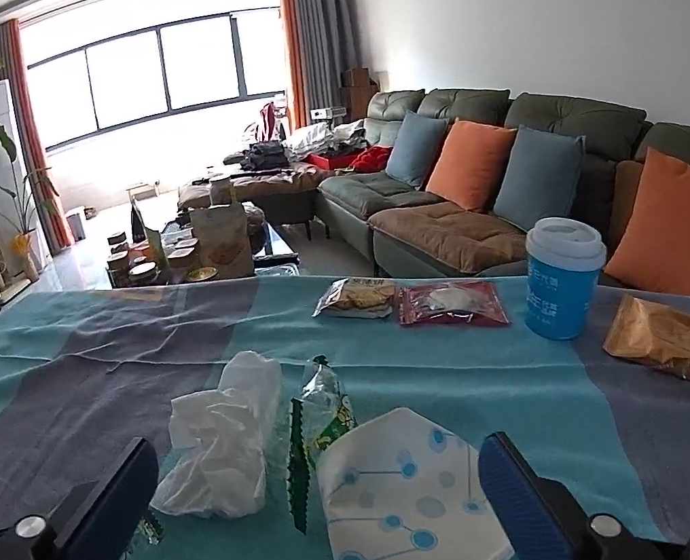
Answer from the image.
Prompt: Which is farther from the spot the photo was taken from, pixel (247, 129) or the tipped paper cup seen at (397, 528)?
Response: pixel (247, 129)

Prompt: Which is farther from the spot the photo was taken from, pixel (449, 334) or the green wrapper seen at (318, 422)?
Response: pixel (449, 334)

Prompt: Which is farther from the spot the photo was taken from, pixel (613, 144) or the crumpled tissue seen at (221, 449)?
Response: pixel (613, 144)

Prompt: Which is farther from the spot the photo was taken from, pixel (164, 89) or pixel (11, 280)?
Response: pixel (164, 89)

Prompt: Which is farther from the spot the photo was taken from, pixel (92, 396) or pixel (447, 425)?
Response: pixel (92, 396)

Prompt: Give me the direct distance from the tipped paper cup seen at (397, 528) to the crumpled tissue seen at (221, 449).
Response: 9.1 centimetres

